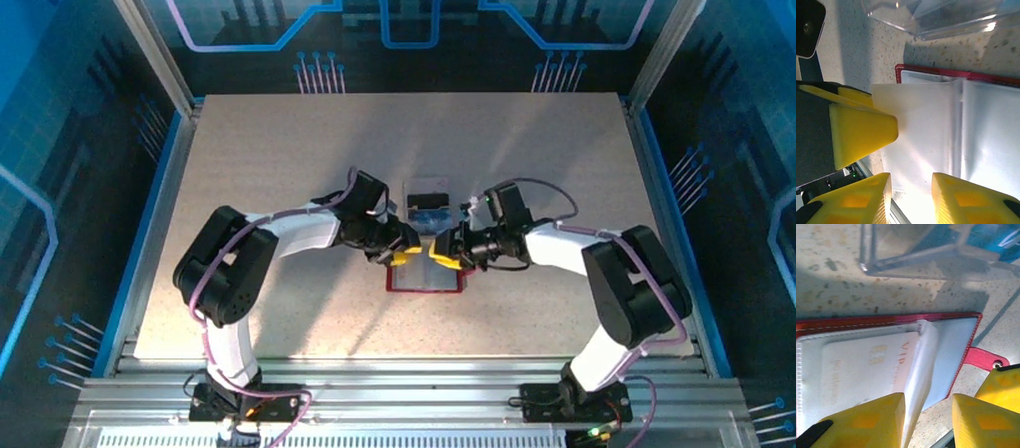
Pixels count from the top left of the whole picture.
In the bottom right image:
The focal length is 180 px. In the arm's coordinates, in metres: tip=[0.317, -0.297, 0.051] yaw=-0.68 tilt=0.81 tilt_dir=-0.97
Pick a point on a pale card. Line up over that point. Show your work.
Pale card: pixel (864, 364)
Where the gripper would land: (893, 370)
Gap right in the picture: about -0.016 m
Gap up in the picture: about 0.017 m
Picture right, in the arm's axes = (cos(yaw), sin(yaw)) = (cos(-0.68), sin(-0.68)) = (0.778, -0.629)
Picture up, in the arm's axes = (-sin(yaw), cos(yaw)) = (0.629, 0.778)
Move = gap right * picture right + gap up * picture up = -0.016 * (0.778, -0.629) + 0.017 * (0.629, 0.778) = (-0.002, 0.023) m
Goal = tip + move = (0.317, -0.297) + (-0.002, 0.023) = (0.315, -0.274) m
Length of the move = sqrt((-0.002)^2 + 0.023^2) = 0.023 m
Lined up before moving (within 0.02 m)? 0.023 >= 0.02, so no
